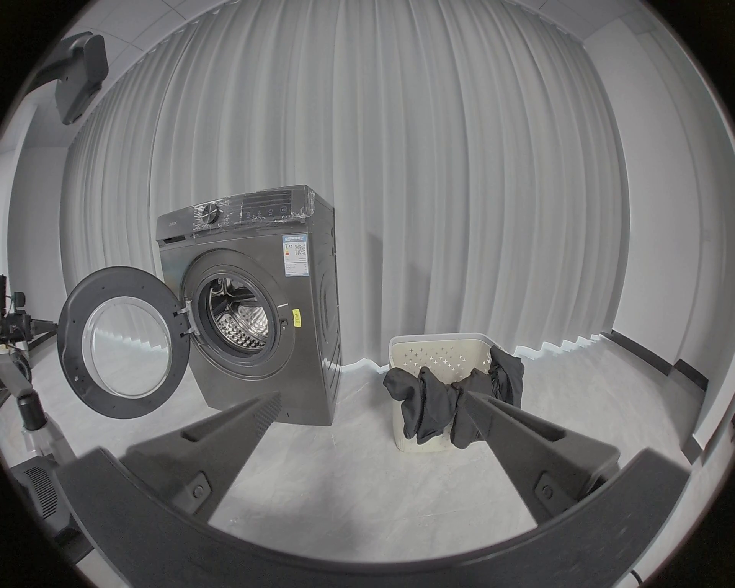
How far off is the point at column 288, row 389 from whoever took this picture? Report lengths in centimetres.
63.6 cm

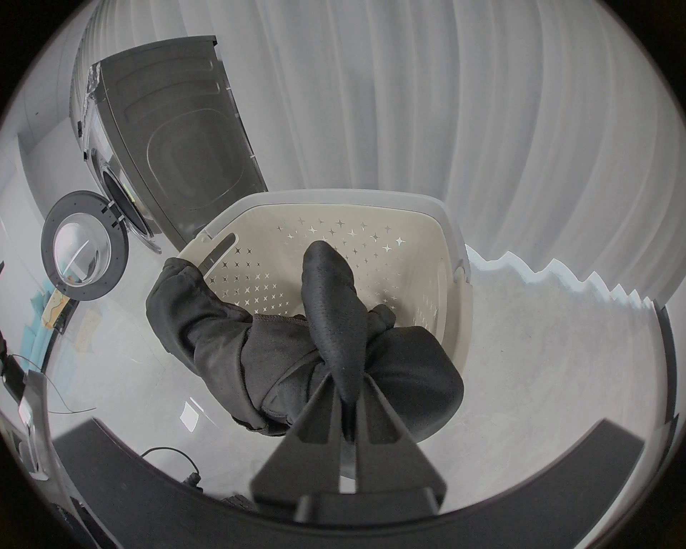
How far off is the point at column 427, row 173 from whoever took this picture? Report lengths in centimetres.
44.6 cm

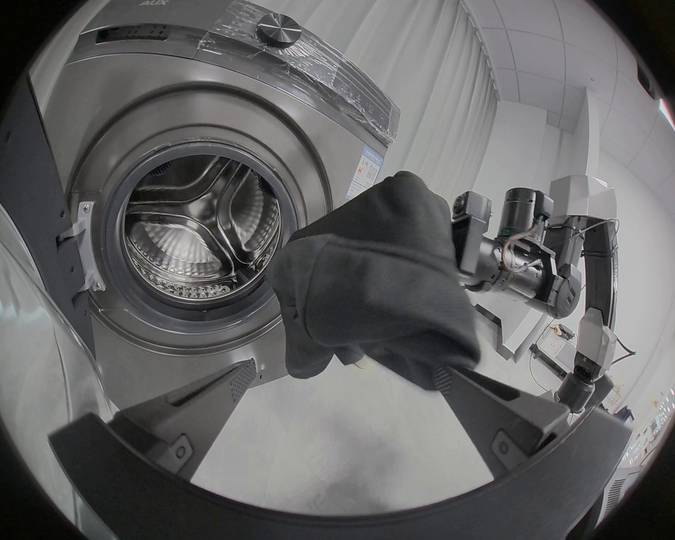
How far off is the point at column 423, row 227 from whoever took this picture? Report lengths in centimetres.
11.2 cm

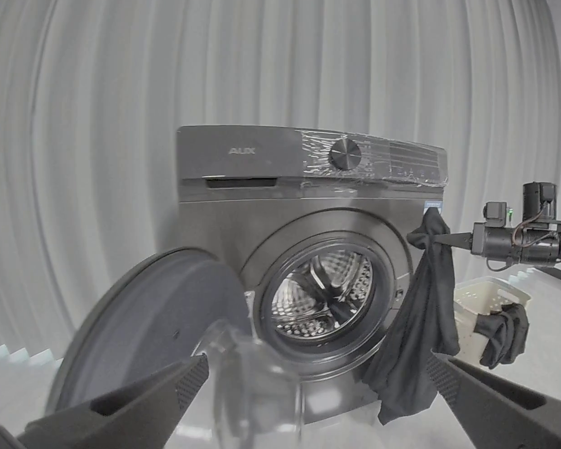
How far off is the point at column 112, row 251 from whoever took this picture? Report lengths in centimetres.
74.2 cm

